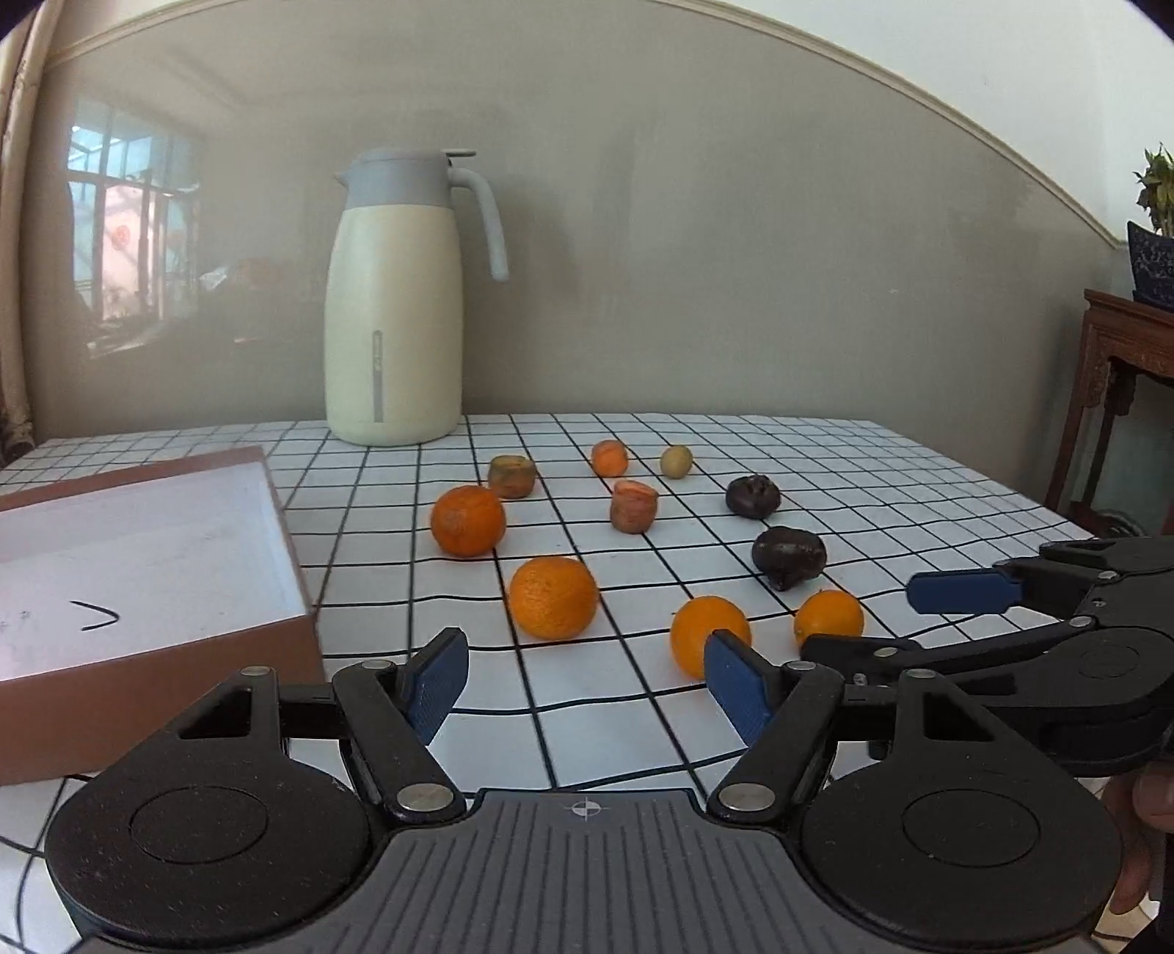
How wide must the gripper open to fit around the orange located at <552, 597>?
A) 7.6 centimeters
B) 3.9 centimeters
B
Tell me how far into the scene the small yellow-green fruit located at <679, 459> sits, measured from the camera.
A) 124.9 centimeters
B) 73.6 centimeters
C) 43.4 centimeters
C
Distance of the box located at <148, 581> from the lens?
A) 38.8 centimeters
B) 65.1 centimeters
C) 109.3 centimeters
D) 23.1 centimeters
D
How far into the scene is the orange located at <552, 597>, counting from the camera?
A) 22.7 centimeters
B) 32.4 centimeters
A
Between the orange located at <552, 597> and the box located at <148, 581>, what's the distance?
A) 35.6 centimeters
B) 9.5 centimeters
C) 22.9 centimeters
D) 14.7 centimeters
C
